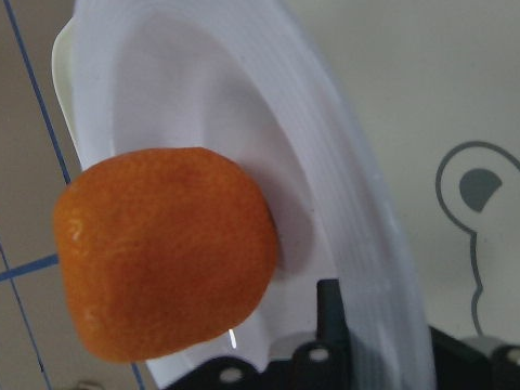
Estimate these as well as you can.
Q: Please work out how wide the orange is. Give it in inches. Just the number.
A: 3.2
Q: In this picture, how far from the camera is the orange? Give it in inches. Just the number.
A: 7.2
